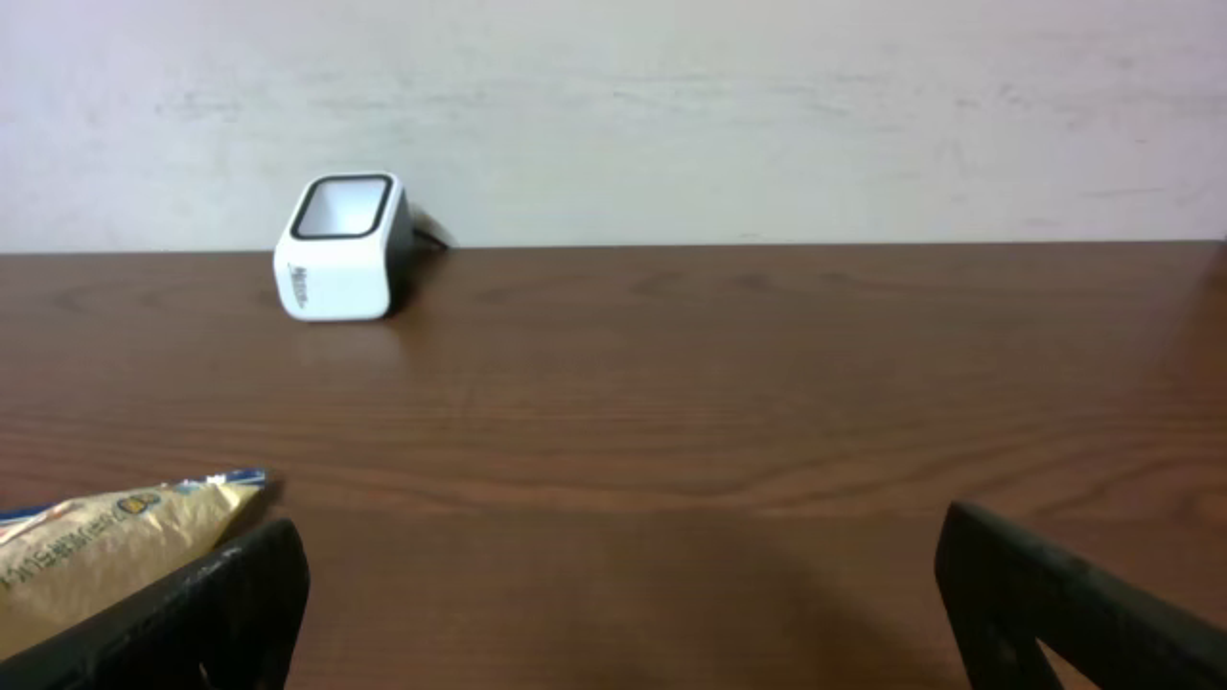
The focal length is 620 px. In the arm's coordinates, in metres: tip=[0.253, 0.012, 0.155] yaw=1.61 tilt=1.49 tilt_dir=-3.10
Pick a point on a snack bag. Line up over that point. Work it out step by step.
Snack bag: pixel (104, 547)
Spot straight below the gripper: below the picture
Error right in the picture ≈ -0.214 m
Error up in the picture ≈ 0.114 m
Picture right, in the arm's axes = (cos(yaw), sin(yaw)) = (cos(1.61), sin(1.61)) = (-0.039, 0.999)
Picture up, in the arm's axes = (-sin(yaw), cos(yaw)) = (-0.999, -0.039)
Move = error right * picture right + error up * picture up = -0.214 * (-0.039, 0.999) + 0.114 * (-0.999, -0.039) = (-0.106, -0.218) m
New position = tip + move = (0.253, 0.012) + (-0.106, -0.218) = (0.147, -0.206) m
Distance to move = sqrt((-0.106)^2 + (-0.218)^2) = 0.242 m
Lined up to begin with (within 0.02 m)? 0.242 >= 0.02, so no
